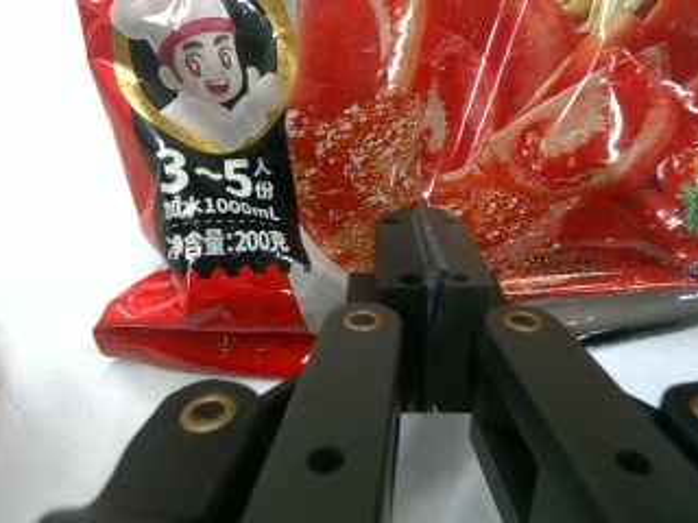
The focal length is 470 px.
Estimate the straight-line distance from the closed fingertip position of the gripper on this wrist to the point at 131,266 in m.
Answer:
0.075

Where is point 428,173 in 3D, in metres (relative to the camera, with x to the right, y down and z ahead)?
(0.017, -0.019, 0.101)

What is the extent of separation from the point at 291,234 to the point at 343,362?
4.0 cm

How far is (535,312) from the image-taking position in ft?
0.234

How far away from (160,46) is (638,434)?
10.0 centimetres

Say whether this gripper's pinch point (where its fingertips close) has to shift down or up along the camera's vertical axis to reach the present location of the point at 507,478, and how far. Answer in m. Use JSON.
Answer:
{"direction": "down", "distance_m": 0.026}

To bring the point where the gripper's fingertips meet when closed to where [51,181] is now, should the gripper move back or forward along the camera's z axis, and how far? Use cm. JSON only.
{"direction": "forward", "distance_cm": 2.9}

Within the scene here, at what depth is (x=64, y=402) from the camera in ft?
0.357

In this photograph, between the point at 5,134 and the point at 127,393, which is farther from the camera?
the point at 5,134

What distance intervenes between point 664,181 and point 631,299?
3.0 cm

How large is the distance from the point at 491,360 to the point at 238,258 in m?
0.053

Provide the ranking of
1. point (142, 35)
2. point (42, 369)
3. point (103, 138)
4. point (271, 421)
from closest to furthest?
point (271, 421)
point (142, 35)
point (42, 369)
point (103, 138)

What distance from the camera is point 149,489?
5.0cm

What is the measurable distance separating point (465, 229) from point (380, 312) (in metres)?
0.032

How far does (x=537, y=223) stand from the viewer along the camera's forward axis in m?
0.101

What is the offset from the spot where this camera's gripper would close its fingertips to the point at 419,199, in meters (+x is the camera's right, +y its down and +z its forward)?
(-0.003, -0.020, -0.009)

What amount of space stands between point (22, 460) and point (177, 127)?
77 millimetres

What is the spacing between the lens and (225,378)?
101 mm

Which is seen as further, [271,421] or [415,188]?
[415,188]

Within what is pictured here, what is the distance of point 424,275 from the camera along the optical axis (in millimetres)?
80

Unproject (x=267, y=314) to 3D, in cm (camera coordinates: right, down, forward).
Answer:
(-1.5, 1.0, 9.2)

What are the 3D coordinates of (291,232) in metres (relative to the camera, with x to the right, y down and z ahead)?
(-0.012, -0.006, 0.097)

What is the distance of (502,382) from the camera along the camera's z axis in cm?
6.4

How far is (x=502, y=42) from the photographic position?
10.3 centimetres

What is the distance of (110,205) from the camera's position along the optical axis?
13.5 cm

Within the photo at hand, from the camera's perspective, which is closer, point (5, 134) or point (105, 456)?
point (105, 456)

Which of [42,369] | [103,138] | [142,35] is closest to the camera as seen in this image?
[142,35]
